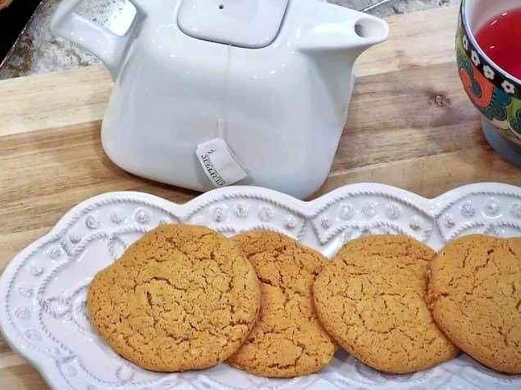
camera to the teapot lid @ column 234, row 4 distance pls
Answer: The camera is 70.5 centimetres from the teapot lid @ column 234, row 4.
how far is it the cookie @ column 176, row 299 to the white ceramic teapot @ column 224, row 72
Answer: Around 11.8 centimetres.
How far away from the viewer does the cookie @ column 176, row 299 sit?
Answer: Roughly 67.8 centimetres from the viewpoint.
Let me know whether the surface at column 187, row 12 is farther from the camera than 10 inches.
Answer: yes
